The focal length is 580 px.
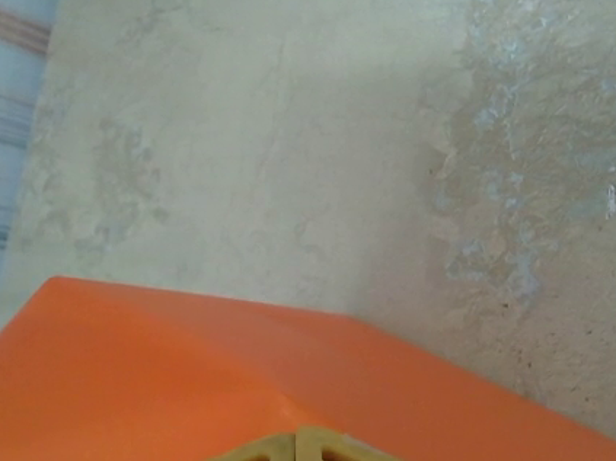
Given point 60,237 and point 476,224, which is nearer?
point 476,224

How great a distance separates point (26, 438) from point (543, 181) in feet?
0.654

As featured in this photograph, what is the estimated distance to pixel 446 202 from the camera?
0.256 m

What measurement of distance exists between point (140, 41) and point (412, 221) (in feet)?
1.016

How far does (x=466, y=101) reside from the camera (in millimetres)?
258

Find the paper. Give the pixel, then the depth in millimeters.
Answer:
(125, 400), 137 millimeters

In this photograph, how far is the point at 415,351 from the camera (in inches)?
9.59

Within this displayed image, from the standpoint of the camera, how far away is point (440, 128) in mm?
264

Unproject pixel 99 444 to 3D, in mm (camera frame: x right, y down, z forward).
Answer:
(-49, 51, 133)

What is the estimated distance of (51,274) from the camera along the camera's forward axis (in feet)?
1.673

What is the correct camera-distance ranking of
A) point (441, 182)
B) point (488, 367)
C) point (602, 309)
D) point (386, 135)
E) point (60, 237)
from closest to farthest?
point (602, 309) → point (488, 367) → point (441, 182) → point (386, 135) → point (60, 237)

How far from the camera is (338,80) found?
0.312 meters

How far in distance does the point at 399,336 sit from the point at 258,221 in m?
0.117

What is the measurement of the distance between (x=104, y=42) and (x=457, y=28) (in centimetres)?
35.7

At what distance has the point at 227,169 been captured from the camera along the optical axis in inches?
14.29

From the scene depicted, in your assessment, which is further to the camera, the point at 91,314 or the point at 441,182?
the point at 441,182

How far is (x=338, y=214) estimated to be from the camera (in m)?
0.296

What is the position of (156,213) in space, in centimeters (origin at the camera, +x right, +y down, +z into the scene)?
(-10.8, -1.2, 40.9)
